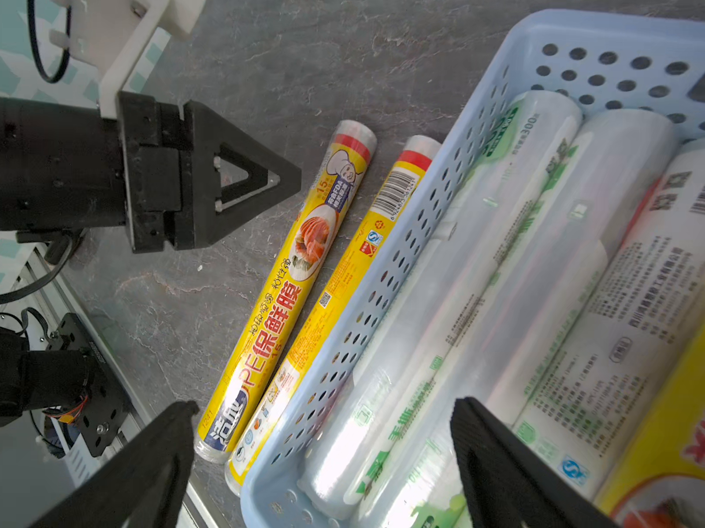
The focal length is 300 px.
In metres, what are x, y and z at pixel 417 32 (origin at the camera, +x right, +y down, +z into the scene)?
(0.067, -0.230, 0.318)

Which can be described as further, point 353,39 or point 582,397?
point 353,39

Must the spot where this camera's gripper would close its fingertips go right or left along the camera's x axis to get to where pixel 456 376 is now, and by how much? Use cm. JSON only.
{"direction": "right", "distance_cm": 7.5}

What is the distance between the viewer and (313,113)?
340 mm

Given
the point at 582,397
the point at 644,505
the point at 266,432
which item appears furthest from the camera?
the point at 266,432

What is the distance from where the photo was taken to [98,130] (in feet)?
0.402

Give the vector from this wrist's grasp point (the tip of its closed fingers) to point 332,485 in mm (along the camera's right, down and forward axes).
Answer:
(-4, 91, 107)

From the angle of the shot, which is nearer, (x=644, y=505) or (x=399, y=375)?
(x=644, y=505)

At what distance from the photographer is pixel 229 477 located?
235 millimetres

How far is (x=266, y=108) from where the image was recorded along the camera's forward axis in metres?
0.367

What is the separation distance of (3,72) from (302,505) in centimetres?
66.8

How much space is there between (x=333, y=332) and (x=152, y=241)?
0.112 m

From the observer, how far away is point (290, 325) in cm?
26.4

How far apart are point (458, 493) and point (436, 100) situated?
0.294 metres

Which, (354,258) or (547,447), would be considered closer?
(547,447)

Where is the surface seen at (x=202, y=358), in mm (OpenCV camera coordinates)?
(-167, 97, 312)

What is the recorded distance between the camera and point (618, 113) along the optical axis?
0.658ft

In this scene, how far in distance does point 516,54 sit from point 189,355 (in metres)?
0.385

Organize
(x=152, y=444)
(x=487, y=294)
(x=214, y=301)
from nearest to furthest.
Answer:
(x=152, y=444) < (x=487, y=294) < (x=214, y=301)

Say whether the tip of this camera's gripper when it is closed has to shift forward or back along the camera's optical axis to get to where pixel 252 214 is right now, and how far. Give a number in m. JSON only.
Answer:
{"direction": "forward", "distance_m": 0.077}

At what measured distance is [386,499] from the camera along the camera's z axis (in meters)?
0.192

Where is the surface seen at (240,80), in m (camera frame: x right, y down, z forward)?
(-0.159, -0.242, 0.397)

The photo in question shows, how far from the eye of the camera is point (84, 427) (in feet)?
1.087

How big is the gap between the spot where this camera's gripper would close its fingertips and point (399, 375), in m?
0.121

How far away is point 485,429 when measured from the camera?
0.084 metres

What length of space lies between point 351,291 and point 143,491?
0.177 metres

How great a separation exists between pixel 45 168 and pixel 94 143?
21 millimetres
